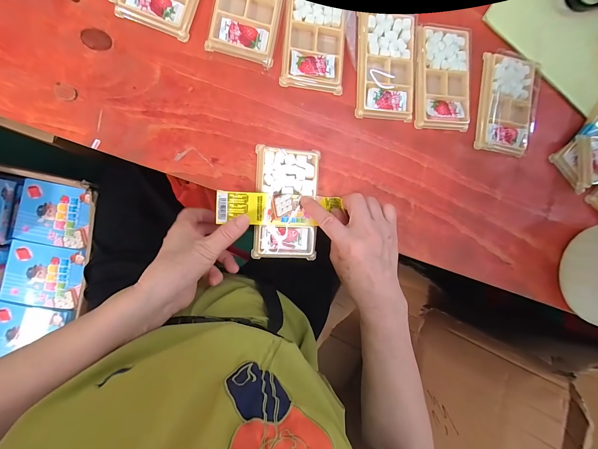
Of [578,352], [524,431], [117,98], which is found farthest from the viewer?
[578,352]

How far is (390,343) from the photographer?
12.06 inches

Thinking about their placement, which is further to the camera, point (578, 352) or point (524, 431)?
point (578, 352)

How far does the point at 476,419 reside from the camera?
1.797 feet

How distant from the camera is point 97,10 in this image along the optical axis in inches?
11.79

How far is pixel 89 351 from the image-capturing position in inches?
9.16

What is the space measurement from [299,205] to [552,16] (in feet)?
1.666

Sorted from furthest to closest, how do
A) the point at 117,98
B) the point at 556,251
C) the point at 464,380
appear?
the point at 464,380, the point at 556,251, the point at 117,98

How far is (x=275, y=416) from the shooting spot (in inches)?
8.79

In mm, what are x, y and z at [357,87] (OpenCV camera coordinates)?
(77, -179, 351)

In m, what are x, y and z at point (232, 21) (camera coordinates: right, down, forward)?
(-0.078, -0.237, 0.314)

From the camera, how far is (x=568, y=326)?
2.496 ft

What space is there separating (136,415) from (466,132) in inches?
18.71

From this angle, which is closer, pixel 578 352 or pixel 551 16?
pixel 551 16

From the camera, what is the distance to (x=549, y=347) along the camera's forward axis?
2.652 ft

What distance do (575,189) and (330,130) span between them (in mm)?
396

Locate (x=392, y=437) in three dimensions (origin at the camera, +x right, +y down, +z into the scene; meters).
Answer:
(0.106, 0.242, 0.305)

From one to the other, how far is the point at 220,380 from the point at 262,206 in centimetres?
17.9

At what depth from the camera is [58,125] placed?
0.293 meters

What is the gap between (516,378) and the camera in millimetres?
495

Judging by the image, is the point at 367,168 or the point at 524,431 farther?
the point at 524,431

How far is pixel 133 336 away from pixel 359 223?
0.253m

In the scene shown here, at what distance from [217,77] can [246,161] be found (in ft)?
0.345
